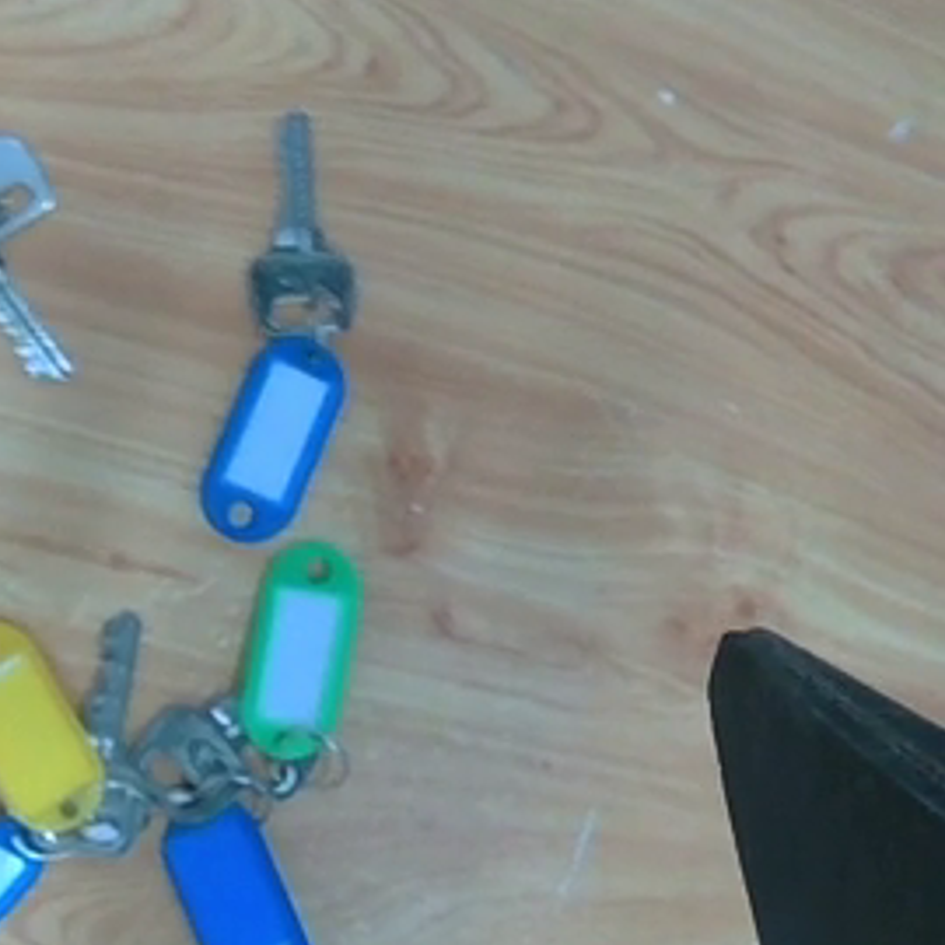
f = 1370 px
If a scanner swept across the photo starting from its right edge, which would it reach first, the green tag at (299,649) or the keys at (29,722)? -> the green tag
If a strip of tape covers one side edge of the picture far enough to hide the keys at (29,722) but not the blue-tagged key at (271,432), which edge is it on: left or right? -> left
Would tapping the green tag at (299,649) from the right move it closer to the middle of the image? -> no
